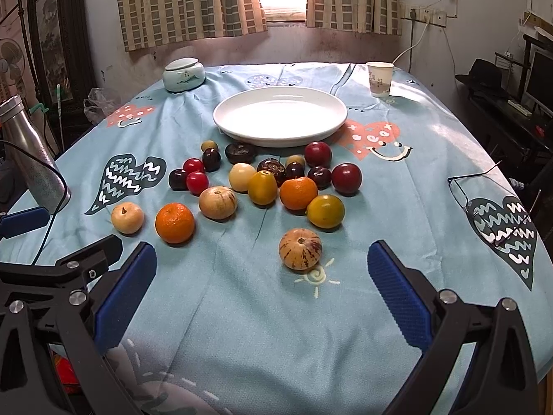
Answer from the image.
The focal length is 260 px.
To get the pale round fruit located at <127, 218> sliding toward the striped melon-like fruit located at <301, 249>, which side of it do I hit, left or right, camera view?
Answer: left
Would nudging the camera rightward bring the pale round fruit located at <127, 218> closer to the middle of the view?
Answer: no
